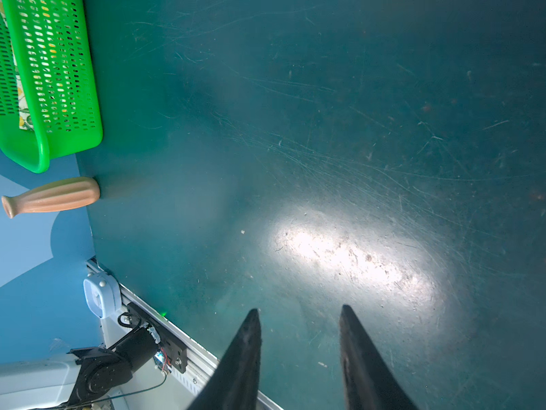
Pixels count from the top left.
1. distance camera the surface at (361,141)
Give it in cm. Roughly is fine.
20 cm.
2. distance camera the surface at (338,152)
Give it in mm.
216 mm.
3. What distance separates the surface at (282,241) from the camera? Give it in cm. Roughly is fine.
28 cm.
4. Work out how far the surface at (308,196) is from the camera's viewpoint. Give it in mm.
245 mm.
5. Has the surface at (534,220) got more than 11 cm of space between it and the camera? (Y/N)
Y.
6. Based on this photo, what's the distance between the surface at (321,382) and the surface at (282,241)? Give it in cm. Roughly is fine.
19 cm.
